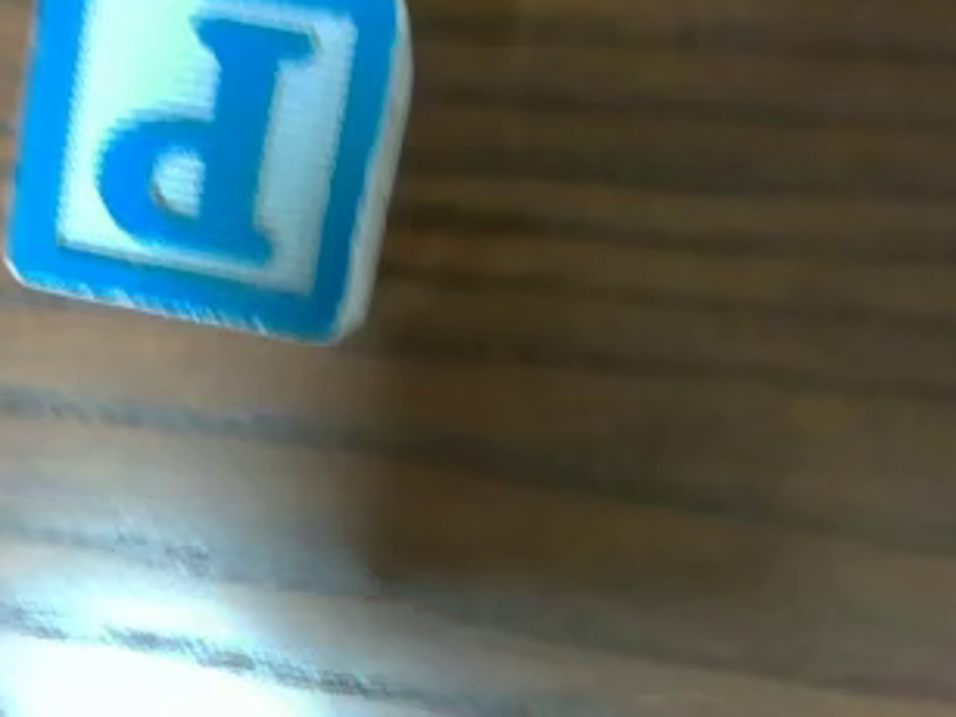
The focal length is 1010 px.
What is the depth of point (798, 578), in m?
0.116
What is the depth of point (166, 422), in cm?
11.8
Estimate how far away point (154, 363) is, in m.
0.117
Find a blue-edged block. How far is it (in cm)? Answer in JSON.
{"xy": [222, 51], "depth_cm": 8.2}
